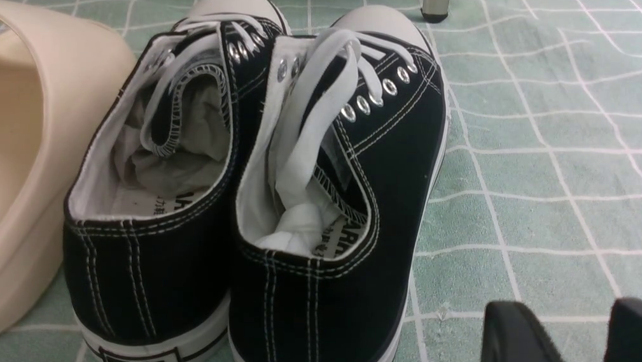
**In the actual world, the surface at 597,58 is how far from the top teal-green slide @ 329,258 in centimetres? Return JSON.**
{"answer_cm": null}

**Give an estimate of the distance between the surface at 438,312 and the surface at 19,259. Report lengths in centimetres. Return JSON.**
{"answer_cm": 18.3}

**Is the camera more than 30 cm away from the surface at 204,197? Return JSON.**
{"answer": false}

